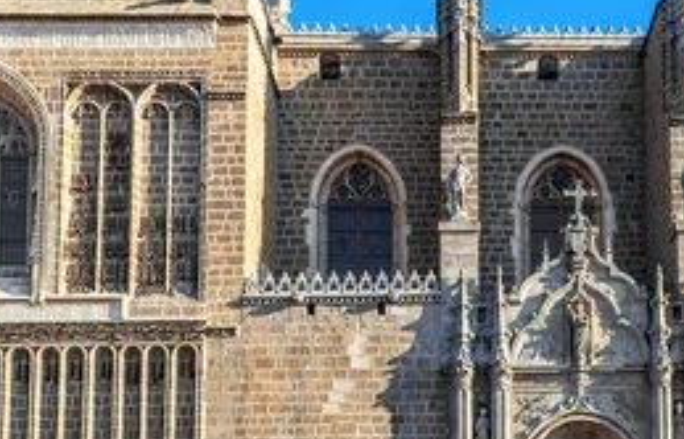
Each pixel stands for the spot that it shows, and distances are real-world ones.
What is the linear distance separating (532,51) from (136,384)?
406 inches

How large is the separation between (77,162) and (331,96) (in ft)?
18.8

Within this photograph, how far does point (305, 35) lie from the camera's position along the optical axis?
36811 millimetres

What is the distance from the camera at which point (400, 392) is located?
3262 centimetres

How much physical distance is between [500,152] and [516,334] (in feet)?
17.0

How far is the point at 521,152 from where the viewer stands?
36.7 meters

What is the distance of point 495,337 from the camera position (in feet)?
107

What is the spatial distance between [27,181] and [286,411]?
242 inches

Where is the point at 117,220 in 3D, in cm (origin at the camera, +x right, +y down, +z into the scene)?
(-387, 2, 3307)

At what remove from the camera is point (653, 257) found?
35740 millimetres

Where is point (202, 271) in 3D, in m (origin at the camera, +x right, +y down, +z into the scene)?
(-2.38, 0.88, 32.69)

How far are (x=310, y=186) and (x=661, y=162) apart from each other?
6742 mm

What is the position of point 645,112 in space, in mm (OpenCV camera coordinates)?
(5861, -2062, 36564)

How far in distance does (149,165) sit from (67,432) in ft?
15.6

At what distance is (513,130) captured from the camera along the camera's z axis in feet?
121

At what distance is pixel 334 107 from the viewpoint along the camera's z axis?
3671 centimetres

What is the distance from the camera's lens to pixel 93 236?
33.0m

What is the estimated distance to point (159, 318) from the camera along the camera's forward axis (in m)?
32.6
